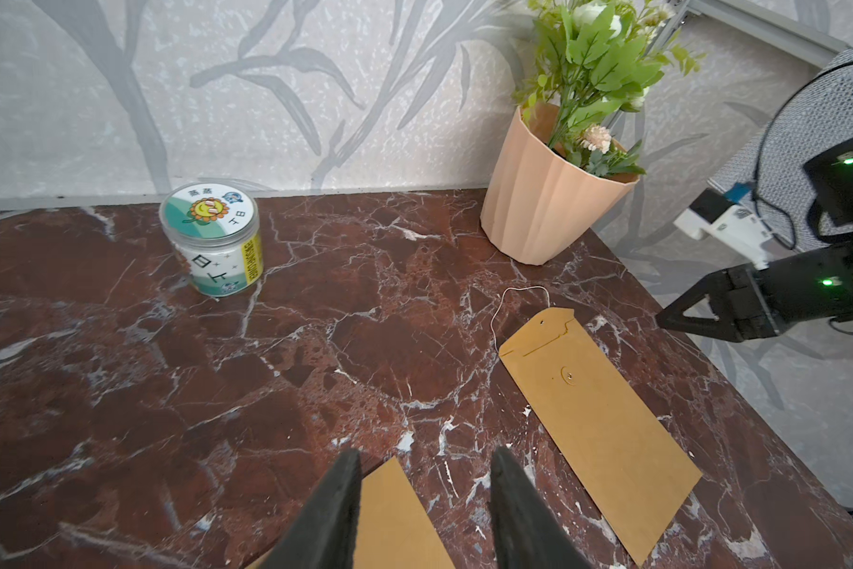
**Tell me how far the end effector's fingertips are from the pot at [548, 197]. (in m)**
roughly 0.423 m

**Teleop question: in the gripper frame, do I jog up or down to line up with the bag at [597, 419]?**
down

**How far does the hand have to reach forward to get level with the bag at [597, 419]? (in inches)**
roughly 9.1 in

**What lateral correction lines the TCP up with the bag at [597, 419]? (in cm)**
right by 22.5 cm

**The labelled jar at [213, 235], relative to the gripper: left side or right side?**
left

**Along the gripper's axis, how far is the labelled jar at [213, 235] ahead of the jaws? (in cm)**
roughly 22.8 cm

